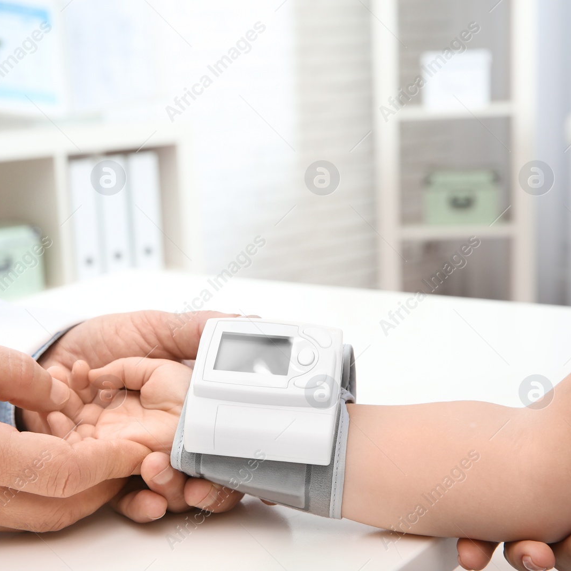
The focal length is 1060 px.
(1) From the gray fabric cuff at (274, 472), how far is the white medical device at (268, 410)?
[1] 13 mm
[2] 28 mm
Solution: [2] 28 mm
(2) The white medical device width?
[1] 54 mm
[2] 76 mm
Solution: [2] 76 mm
(3) Could a parallel gripper set to 100 mm close around the gray fabric cuff at (274, 472)?
[1] No
[2] Yes
Solution: [2] Yes
